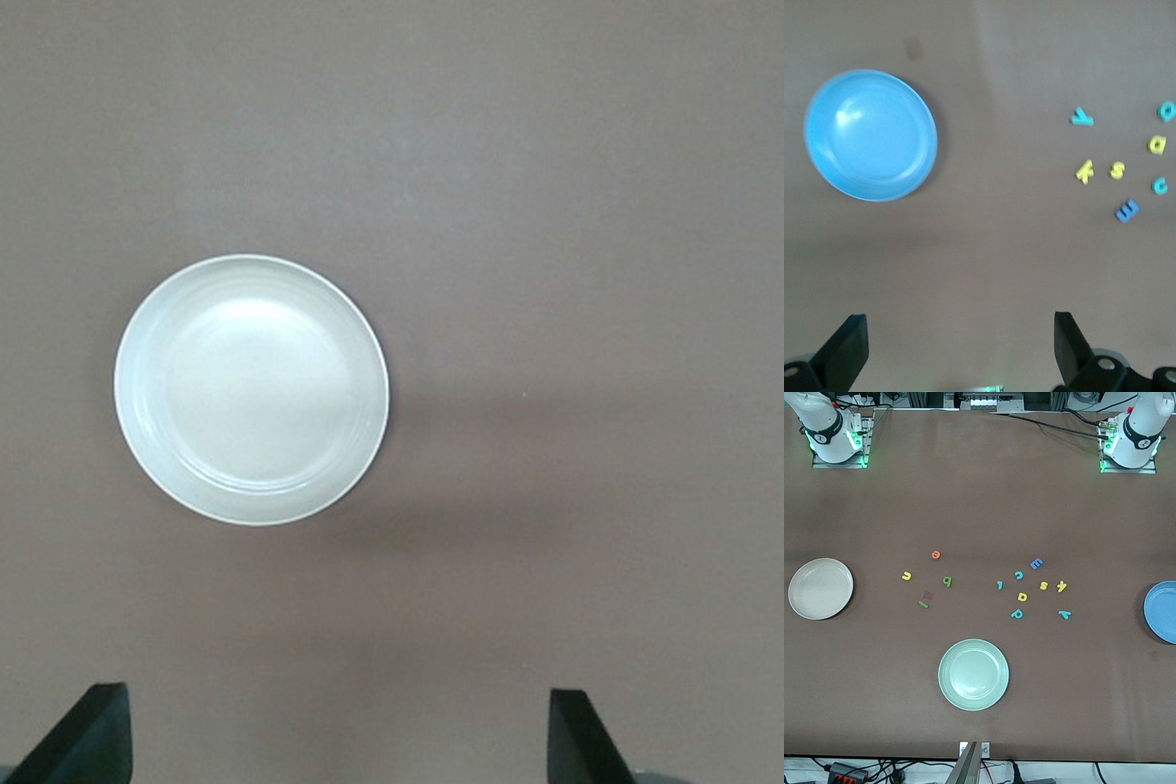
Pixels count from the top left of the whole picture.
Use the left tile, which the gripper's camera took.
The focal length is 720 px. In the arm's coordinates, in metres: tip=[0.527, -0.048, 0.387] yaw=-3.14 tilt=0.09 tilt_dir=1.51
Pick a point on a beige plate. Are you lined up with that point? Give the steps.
Beige plate: pixel (248, 388)
Going straight down, the gripper lands at: (376, 421)
Error right in the image ≈ -0.095 m
Error up in the image ≈ 0.024 m
Image right, in the arm's axes = (cos(yaw), sin(yaw)) = (cos(-3.14), sin(-3.14)) = (-1.000, -0.002)
Image up, in the arm's axes = (-sin(yaw), cos(yaw)) = (0.002, -1.000)
Move = error right × image right + error up × image up = -0.095 × (-1.000, -0.002) + 0.024 × (0.002, -1.000) = (0.095, -0.024) m
New position = tip + move = (0.527, -0.048) + (0.095, -0.024) = (0.622, -0.072) m
Distance to move = √(0.095² + (-0.024)²) = 0.098 m
Lined up (within 0.02 m)? 0.098 ≥ 0.02, so no
